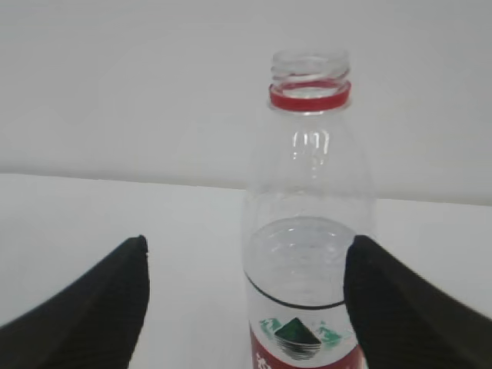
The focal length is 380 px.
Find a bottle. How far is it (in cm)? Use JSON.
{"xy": [293, 277], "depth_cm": 16.5}
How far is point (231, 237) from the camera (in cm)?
39.2
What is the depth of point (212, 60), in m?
0.42
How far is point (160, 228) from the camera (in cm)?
41.4
